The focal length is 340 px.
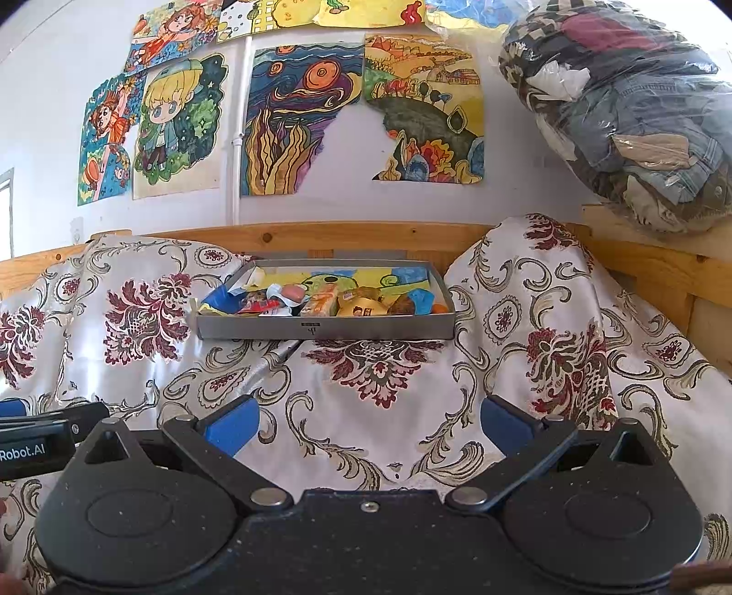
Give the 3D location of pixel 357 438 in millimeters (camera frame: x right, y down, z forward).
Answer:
(-13, 124, 330)

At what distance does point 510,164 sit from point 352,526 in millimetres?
786

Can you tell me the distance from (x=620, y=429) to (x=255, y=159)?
77.8cm

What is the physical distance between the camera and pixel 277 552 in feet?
0.14

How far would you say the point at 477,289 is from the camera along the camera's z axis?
1.633ft

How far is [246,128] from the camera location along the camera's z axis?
65.1cm

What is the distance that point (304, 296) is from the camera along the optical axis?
1.614 ft

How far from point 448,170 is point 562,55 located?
0.37 m

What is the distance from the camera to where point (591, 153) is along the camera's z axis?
410 millimetres

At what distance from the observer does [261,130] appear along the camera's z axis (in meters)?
0.65

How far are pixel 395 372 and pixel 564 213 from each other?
24.03 inches

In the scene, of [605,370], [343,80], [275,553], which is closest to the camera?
[275,553]

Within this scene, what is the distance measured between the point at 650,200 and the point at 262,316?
0.57 metres

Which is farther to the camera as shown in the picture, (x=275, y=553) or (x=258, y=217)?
(x=258, y=217)

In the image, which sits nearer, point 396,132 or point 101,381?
point 101,381

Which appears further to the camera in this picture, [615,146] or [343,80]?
[343,80]

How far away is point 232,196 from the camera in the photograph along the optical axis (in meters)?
0.69

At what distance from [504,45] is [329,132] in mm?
406

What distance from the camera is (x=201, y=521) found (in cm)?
4.5

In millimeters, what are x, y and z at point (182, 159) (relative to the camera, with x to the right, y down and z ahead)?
(-449, -374, 666)

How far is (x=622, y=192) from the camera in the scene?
399 millimetres

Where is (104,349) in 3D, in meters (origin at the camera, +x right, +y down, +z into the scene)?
(-0.356, 0.046, 0.355)

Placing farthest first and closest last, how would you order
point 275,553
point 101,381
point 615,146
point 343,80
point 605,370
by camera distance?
point 343,80
point 615,146
point 101,381
point 605,370
point 275,553
